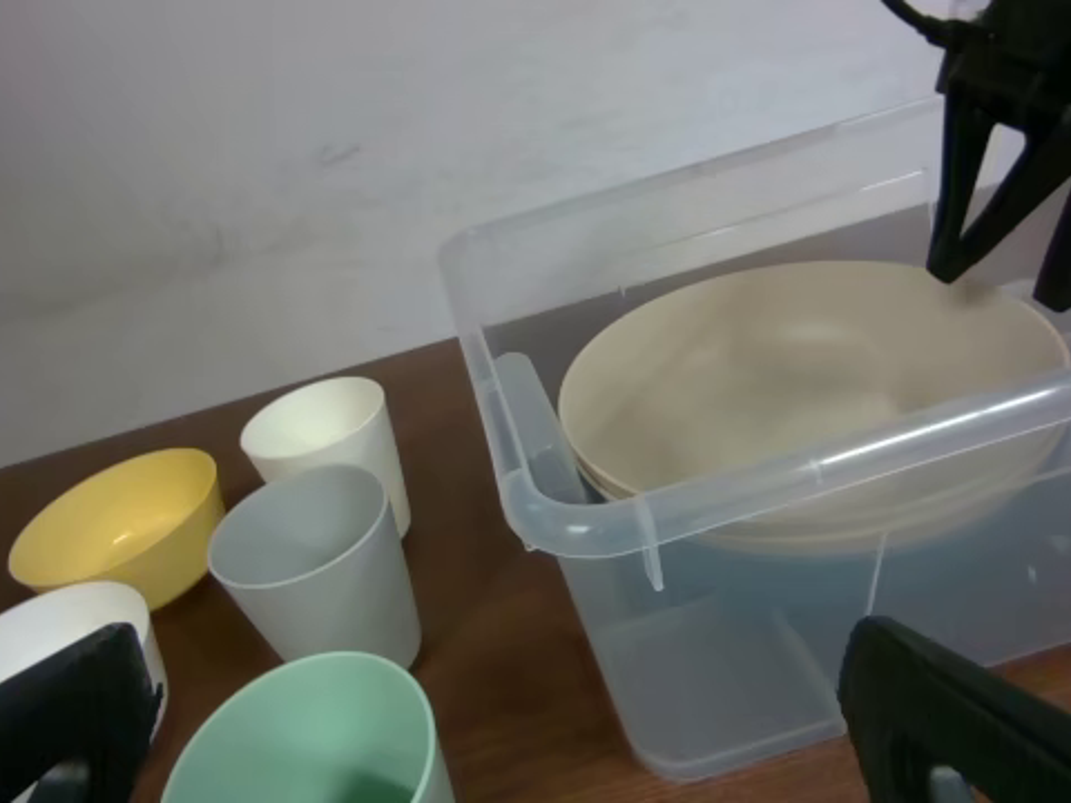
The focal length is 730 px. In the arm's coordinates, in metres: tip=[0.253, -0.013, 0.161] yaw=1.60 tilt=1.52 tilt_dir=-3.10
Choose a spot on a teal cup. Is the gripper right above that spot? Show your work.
Teal cup: at (320, 737)
Going straight down, the gripper lands: below the picture
Offset right in the picture ≈ -0.089 m
Offset up in the picture ≈ 0.085 m
Picture right, in the arm's axes = (cos(yaw), sin(yaw)) = (cos(1.60), sin(1.60)) = (-0.029, 1.000)
Picture up, in the arm's axes = (-sin(yaw), cos(yaw)) = (-1.000, -0.029)
Move = offset right * picture right + offset up * picture up = -0.089 * (-0.029, 1.000) + 0.085 * (-1.000, -0.029) = (-0.082, -0.091) m
Target = tip + move = (0.253, -0.013) + (-0.082, -0.091) = (0.171, -0.104) m
Length of the move = sqrt((-0.082)^2 + (-0.091)^2) = 0.122 m
Lined up (within 0.02 m)? 0.122 >= 0.02, so no
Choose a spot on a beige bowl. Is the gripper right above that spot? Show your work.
Beige bowl: at (773, 360)
Going straight down, the gripper lands: below the picture
Offset right in the picture ≈ 0.121 m
Offset up in the picture ≈ 0.290 m
Picture right, in the arm's axes = (cos(yaw), sin(yaw)) = (cos(1.60), sin(1.60)) = (-0.029, 1.000)
Picture up, in the arm's axes = (-sin(yaw), cos(yaw)) = (-1.000, -0.029)
Move = offset right * picture right + offset up * picture up = 0.121 * (-0.029, 1.000) + 0.290 * (-1.000, -0.029) = (-0.294, 0.113) m
Target = tip + move = (0.253, -0.013) + (-0.294, 0.113) = (-0.041, 0.100) m
Length of the move = sqrt((-0.294)^2 + 0.113^2) = 0.315 m
Lined up (within 0.02 m)? 0.315 >= 0.02, so no
